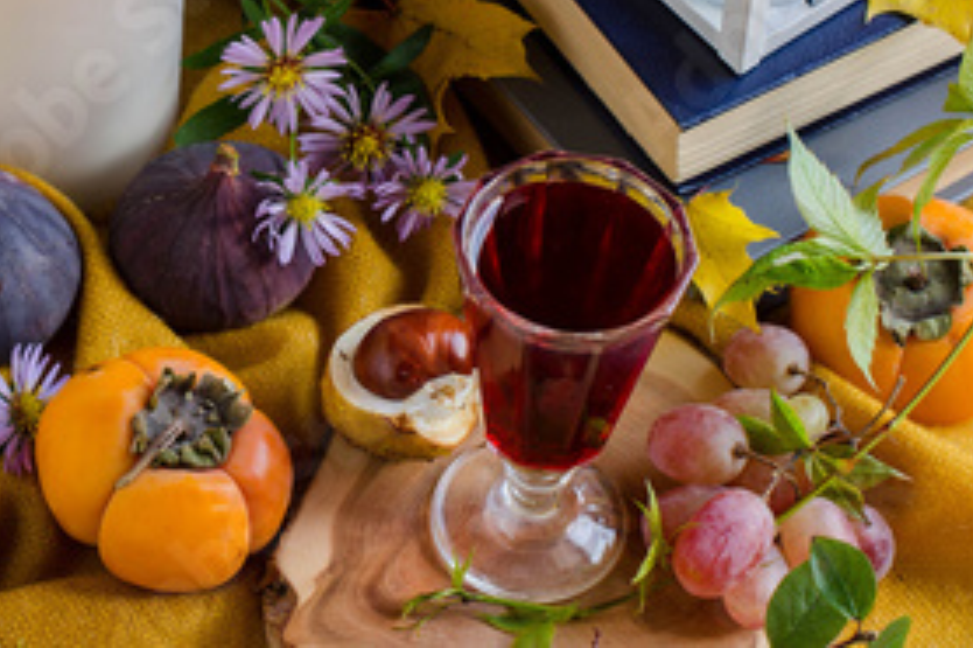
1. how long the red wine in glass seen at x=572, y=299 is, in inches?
2.4 in
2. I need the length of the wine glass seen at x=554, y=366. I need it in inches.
3.7 in
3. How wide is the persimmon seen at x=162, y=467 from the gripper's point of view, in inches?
2.2 in
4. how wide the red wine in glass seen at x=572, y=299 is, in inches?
1.5 in
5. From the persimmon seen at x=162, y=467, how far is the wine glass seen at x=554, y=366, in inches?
3.5 in
